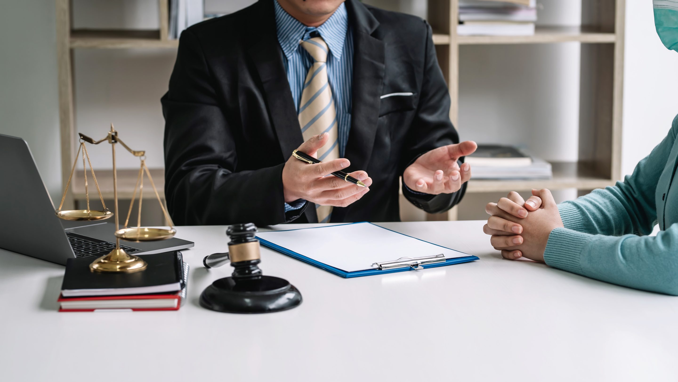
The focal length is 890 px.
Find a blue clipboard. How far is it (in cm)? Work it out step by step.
Position in the image: (367, 270)
Opposite edges: (261, 244), (474, 260)
Span in the image = √((474 - 261)² + (260 - 244)²) = 214 px
Real span ≈ 29.2 cm
Depth = focal length × real span / span in the image = 890 × 29.2 / 214 = 121.4 cm
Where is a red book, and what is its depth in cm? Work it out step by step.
Position in the image: (121, 303)
Opposite edges: (60, 304), (181, 300)
Span in the image = √((181 - 60)² + (304 - 300)²) = 121 px
Real span ≈ 13.8 cm
Depth = focal length × real span / span in the image = 890 × 13.8 / 121 = 101.5 cm
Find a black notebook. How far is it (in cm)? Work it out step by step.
Position in the image: (126, 283)
Opposite edges: (61, 285), (183, 272)
Span in the image = √((183 - 61)² + (285 - 272)²) = 123 px
Real span ≈ 14.4 cm
Depth = focal length × real span / span in the image = 890 × 14.4 / 123 = 104.2 cm
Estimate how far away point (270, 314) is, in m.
1.02
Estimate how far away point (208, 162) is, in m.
1.71
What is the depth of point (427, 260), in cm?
120.1
